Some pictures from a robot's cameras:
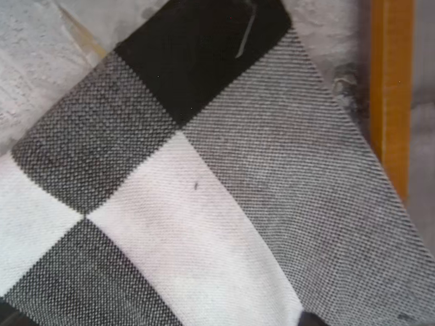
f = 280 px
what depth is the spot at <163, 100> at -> 15.3 centimeters.
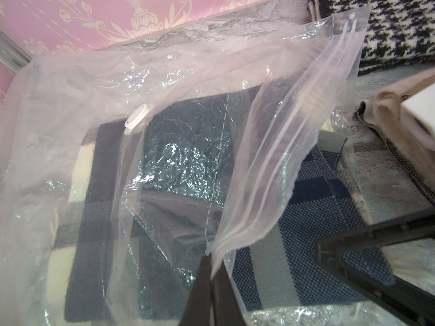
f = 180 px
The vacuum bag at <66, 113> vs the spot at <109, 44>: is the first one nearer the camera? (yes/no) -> Yes.
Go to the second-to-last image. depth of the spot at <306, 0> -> 18.4 centimeters.
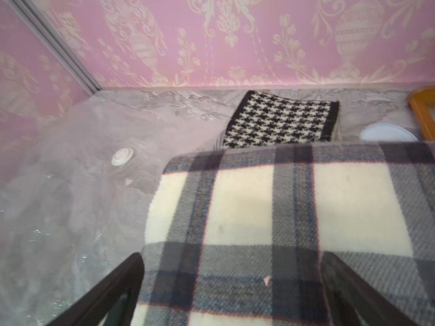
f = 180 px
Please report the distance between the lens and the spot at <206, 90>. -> 59.3 centimeters.
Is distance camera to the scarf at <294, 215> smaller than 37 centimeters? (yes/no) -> Yes.
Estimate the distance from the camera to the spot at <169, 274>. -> 20.9 centimeters.
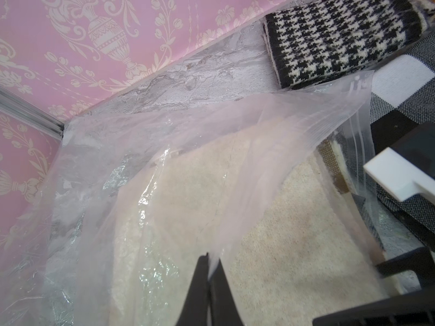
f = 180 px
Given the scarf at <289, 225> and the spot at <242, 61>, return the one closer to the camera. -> The scarf at <289, 225>.
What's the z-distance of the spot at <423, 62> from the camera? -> 28.0 centimeters.
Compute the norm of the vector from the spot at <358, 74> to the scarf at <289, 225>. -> 30.1 centimeters.
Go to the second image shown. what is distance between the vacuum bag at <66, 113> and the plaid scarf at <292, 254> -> 45.0 centimeters.
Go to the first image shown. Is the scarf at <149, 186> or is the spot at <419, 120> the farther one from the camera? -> The spot at <419, 120>.
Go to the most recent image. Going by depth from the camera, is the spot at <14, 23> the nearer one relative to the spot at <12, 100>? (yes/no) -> Yes.
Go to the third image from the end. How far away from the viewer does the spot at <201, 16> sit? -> 42.8 centimeters.
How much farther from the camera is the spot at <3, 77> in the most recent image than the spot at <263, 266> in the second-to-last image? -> 24.6 centimeters.
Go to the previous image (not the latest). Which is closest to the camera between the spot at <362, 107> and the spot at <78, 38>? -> The spot at <362, 107>.
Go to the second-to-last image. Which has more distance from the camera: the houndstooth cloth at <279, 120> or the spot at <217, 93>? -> The spot at <217, 93>.
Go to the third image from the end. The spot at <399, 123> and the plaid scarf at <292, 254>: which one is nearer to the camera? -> The plaid scarf at <292, 254>.
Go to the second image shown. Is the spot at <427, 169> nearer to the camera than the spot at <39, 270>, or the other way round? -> The spot at <427, 169>.
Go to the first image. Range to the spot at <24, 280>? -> 15.4 centimeters.
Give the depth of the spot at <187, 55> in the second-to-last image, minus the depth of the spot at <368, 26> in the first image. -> 34.1 centimeters.
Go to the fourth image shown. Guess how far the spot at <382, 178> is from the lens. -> 12.6 centimeters.
